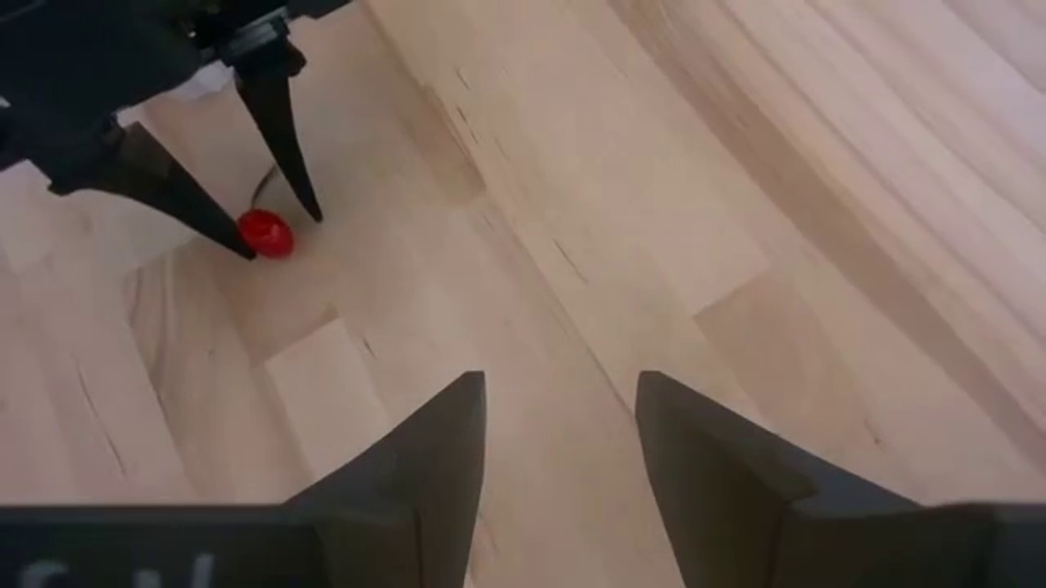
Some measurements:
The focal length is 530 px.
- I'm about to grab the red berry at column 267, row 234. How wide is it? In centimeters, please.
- Something like 2.6 centimeters.
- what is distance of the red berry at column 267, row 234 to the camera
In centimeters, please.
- Around 24.9 centimeters.
